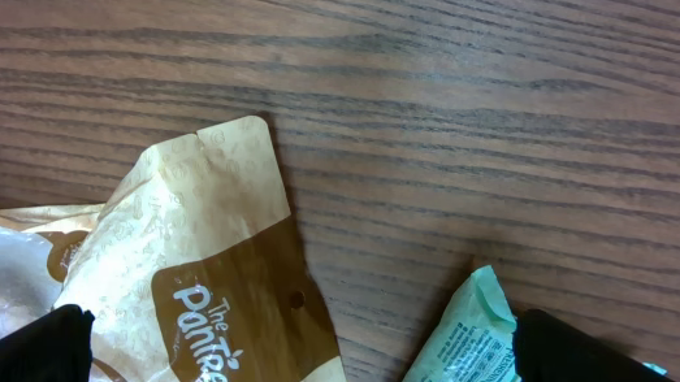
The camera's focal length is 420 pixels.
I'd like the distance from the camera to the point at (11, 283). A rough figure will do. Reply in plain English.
In this image, the depth of the point at (11, 283) is roughly 162 millimetres.
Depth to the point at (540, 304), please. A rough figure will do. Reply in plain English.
The distance between the lens and the point at (540, 304) is 182 millimetres.
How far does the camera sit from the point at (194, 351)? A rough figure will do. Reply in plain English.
From the viewpoint of this photo, the point at (194, 351) is 156 millimetres away.
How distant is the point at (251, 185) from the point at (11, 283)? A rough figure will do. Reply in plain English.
Measured point to point, the point at (11, 283) and the point at (251, 185) are 107 millimetres apart.
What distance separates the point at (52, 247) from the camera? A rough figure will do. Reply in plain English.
Along the camera's viewing axis, the point at (52, 247) is 169 millimetres out.
